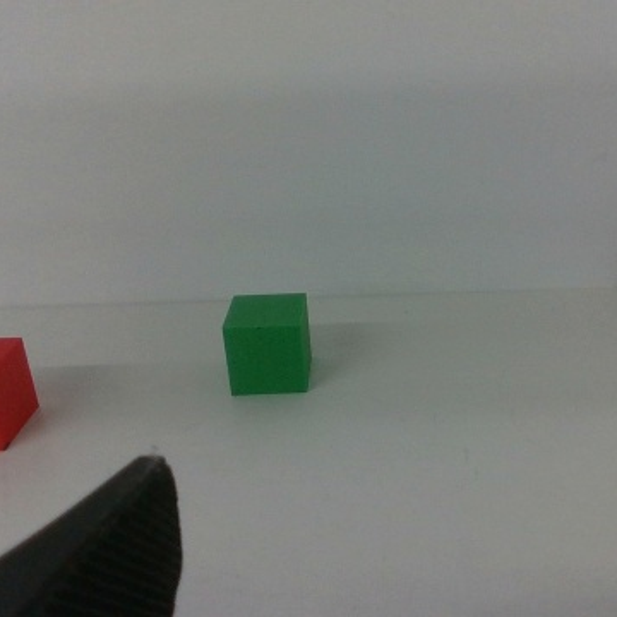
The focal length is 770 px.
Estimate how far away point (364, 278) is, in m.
0.658
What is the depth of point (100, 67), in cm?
57.0
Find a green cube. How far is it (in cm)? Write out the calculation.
Pixel: (268, 345)
Edge pixels: (265, 296), (269, 393)
Apparent size = √((269 − 265)² + (393 − 296)²) = 97 px
Real size ≈ 6.5 cm
Depth = focal length × real size / apparent size = 770 × 6.5 / 97 = 51.6 cm
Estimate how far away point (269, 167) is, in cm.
61.3
